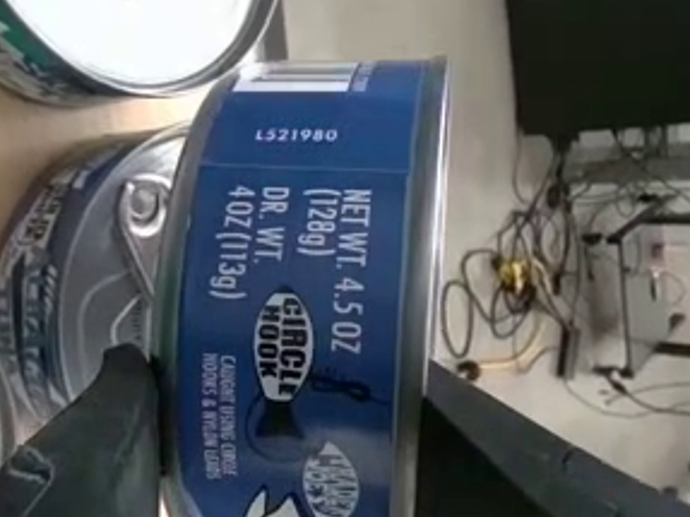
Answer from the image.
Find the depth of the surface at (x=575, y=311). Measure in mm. 2843 millimetres from the camera.
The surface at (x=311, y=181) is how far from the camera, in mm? Estimated at 98 millimetres.
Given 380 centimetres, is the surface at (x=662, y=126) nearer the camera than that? Yep
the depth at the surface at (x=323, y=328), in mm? 94 millimetres, roughly.
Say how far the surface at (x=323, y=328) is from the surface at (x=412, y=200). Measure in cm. approx 1.9 centimetres
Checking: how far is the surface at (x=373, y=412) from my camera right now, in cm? About 9.4 centimetres from the camera.
